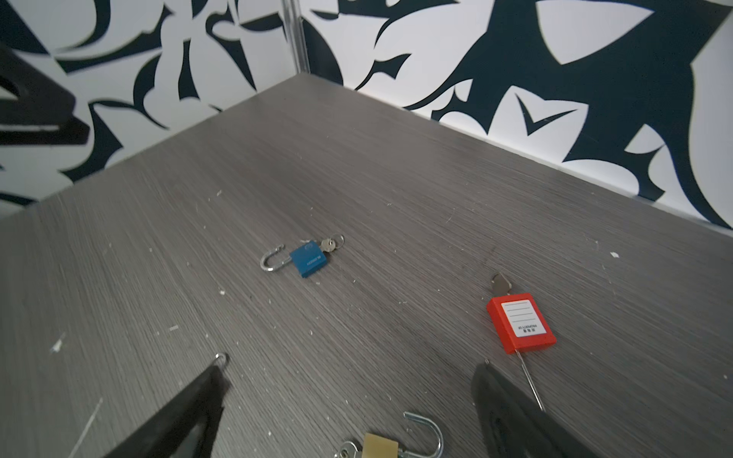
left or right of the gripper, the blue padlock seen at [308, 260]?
Should be left.

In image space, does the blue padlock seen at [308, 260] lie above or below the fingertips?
In the image, the blue padlock seen at [308, 260] is above the fingertips.

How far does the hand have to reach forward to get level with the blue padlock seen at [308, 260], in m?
0.198 m along the approach axis.

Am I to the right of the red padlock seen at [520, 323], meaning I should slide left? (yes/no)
no

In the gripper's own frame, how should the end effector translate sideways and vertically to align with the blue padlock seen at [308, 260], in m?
The gripper should go 0.047 m to the left and 0.079 m down.

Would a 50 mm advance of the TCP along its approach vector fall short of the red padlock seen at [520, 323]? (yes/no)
yes

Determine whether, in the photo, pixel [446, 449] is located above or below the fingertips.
In the photo, pixel [446, 449] is below the fingertips.

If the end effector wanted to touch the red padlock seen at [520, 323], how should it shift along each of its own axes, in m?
The fingertips will meet the red padlock seen at [520, 323] after a gripper-frame move of 0.160 m to the right, 0.089 m down and 0.113 m forward.

